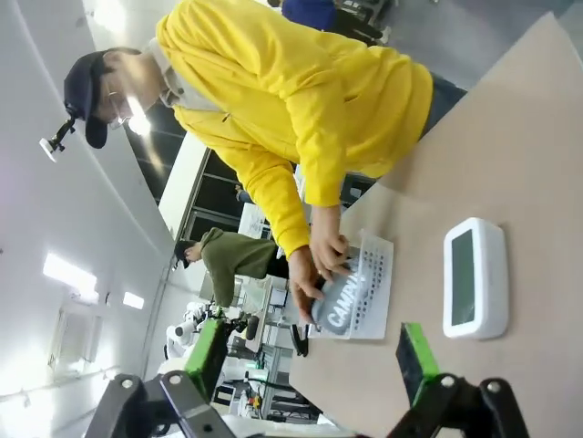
What depth would a depth sensor at the camera report for the surface at 96,23 in feet? Return JSON.
=> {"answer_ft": 7.5}
What is the distance between the camera and the surface at 253,408 in feet? Return JSON.
=> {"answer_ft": 7.5}
I want to know how far the surface at 319,206 is from the camera. (Unit: feet) Return JSON.
=> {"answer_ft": 2.0}
Can you tell me which is farther away, the surface at 201,210 or the surface at 98,172? Return JSON.
=> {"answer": "surface at 201,210"}
